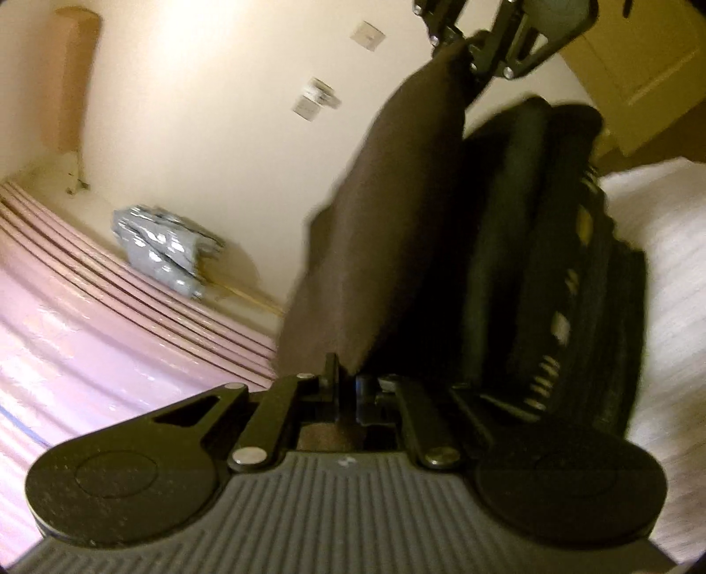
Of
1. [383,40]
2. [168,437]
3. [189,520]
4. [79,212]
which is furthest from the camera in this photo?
[79,212]

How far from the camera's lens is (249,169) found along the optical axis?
4.798 ft

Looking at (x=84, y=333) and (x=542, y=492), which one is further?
(x=84, y=333)

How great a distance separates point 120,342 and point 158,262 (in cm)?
47.2

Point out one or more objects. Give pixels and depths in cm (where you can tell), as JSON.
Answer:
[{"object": "white textured bedspread", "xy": [671, 264]}, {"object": "dark brown garment", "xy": [388, 229]}, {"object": "cream wall", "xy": [212, 111], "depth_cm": 124.2}]

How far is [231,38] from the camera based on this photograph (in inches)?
38.68

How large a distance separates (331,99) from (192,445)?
4.464ft

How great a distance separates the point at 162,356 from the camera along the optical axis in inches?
59.52

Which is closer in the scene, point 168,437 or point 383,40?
point 168,437

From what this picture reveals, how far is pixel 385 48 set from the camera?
0.971 m

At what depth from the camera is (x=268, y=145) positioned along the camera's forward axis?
4.462ft

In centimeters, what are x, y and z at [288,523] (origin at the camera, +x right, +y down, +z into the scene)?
(-1.1, 4.0, 4.7)

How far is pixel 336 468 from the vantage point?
0.205ft

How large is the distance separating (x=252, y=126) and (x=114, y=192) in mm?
1151

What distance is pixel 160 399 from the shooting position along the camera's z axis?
142.0cm

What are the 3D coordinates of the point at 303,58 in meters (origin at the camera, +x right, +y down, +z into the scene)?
(-0.194, -0.903, 1.041)

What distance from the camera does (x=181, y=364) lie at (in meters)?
1.556

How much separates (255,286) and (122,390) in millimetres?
1060
